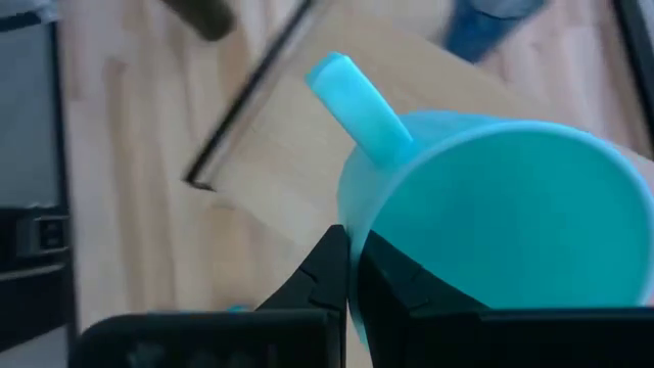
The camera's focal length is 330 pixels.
From where the picture was taken, the mug at x=491, y=221 is about 0.141 meters away.
From the viewpoint of this photo, the shelf plank at x=306, y=153 is 0.270 meters away.
From the lens, the spot at x=563, y=98 is about 0.395 meters away.
